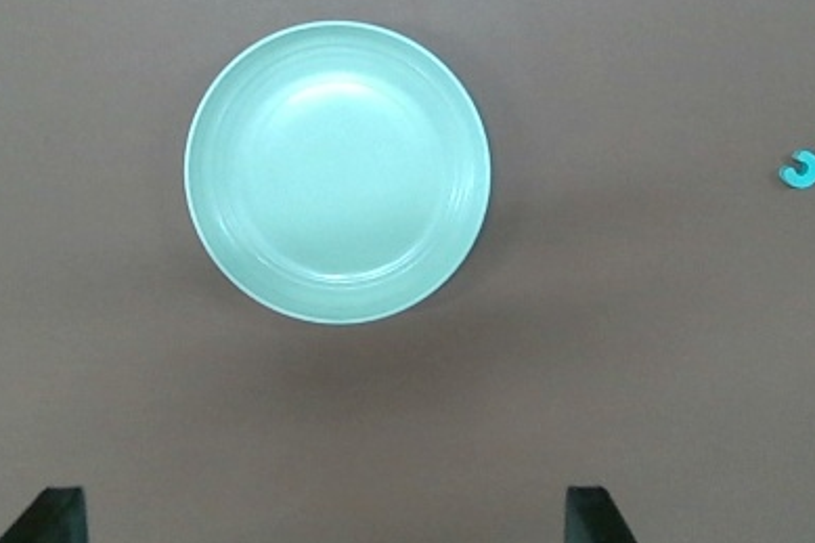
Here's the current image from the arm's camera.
Q: Does the green plate at 336,175 fit in 0.49 m of space side to side? Yes or no?
A: yes
Q: What's the distance to the green plate at 336,175 from the camera position? Round it.
A: 0.54 m
